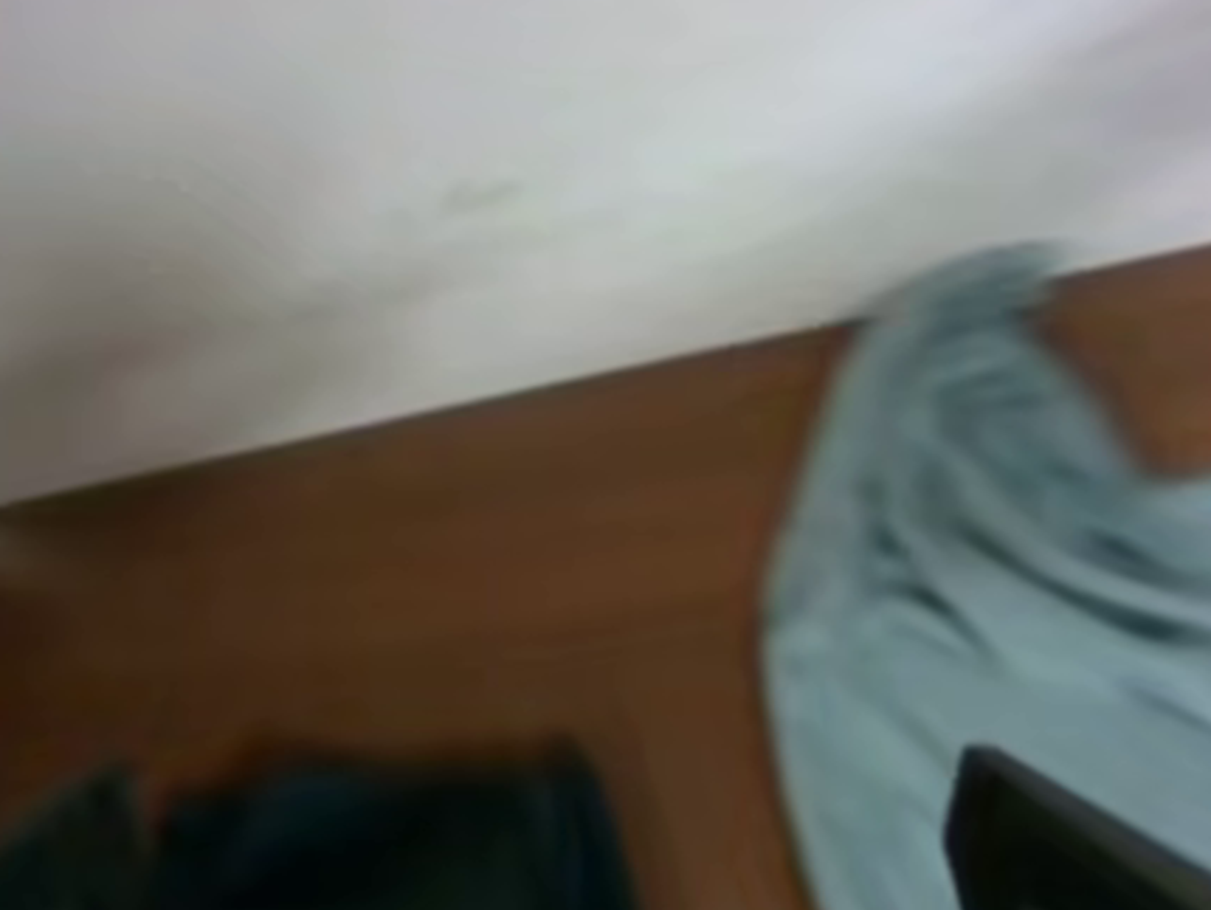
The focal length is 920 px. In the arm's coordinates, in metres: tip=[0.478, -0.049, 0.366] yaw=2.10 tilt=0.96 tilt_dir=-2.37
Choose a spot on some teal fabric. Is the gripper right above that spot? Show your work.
Teal fabric: at (1178, 638)
Spot straight below the gripper: (814, 905)
Gap right in the picture ≈ 0.172 m
Gap up in the picture ≈ 0.107 m
Picture right, in the arm's axes = (cos(yaw), sin(yaw)) = (cos(2.10), sin(2.10)) = (-0.505, 0.863)
Picture up, in the arm's axes = (-sin(yaw), cos(yaw)) = (-0.863, -0.505)
Move = gap right × picture right + gap up × picture up = 0.172 × (-0.505, 0.863) + 0.107 × (-0.863, -0.505) = (-0.179, 0.094) m
Goal = tip + move = (0.478, -0.049) + (-0.179, 0.094) = (0.299, 0.045) m
Distance to move = √((-0.179)² + 0.094²) = 0.202 m
Lined up (within 0.02 m)? 0.202 ≥ 0.02, so no
